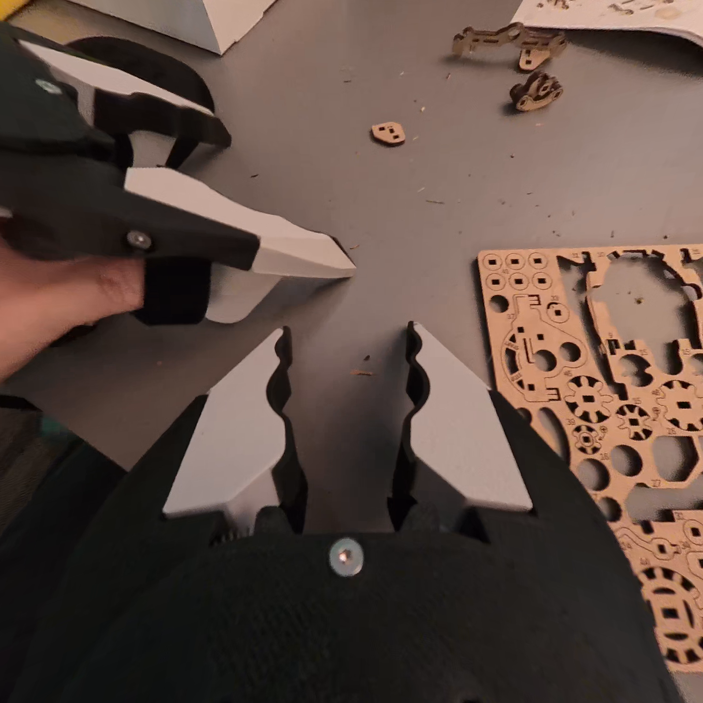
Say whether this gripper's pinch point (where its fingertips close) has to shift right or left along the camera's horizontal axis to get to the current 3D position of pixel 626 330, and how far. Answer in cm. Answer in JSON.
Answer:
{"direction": "right", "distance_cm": 14.3}

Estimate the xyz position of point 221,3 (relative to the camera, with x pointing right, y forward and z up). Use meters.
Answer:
(-0.091, 0.206, 0.243)

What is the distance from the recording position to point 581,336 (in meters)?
0.147

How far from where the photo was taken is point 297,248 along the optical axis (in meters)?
0.124

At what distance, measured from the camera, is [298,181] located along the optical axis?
0.187 meters

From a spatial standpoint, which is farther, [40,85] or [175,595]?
[40,85]

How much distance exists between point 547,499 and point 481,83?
271 mm

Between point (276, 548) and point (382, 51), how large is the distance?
0.313m

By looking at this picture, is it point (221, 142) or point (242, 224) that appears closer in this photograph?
point (242, 224)

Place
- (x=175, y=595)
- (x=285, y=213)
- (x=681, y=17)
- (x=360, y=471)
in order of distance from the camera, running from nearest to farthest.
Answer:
(x=175, y=595)
(x=360, y=471)
(x=285, y=213)
(x=681, y=17)

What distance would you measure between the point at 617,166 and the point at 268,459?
0.853ft

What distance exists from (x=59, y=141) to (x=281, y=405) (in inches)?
3.76

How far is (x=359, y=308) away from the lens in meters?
0.159

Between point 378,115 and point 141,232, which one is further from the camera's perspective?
point 378,115

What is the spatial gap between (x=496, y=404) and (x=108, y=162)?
0.147 metres

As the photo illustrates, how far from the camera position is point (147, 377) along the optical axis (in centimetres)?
15.0

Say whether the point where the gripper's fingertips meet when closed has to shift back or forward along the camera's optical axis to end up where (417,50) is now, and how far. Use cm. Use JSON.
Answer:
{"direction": "forward", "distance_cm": 6.8}

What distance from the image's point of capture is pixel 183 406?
14.5 centimetres

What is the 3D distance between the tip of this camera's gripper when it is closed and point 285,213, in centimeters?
8.5

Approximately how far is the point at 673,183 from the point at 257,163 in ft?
0.845

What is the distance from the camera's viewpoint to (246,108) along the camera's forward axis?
0.207 m

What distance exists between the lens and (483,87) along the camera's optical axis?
0.683 ft

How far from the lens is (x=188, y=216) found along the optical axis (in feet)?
0.303

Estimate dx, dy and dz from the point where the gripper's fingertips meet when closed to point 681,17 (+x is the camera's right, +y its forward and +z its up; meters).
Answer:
(0.225, 0.046, 0.213)

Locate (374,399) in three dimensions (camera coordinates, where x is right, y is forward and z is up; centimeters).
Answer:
(1.1, 14.4, -2.3)

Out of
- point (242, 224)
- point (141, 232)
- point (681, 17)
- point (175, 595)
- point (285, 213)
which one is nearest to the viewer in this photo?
point (175, 595)

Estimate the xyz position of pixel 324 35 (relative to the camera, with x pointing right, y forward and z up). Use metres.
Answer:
(-0.021, 0.229, 0.246)
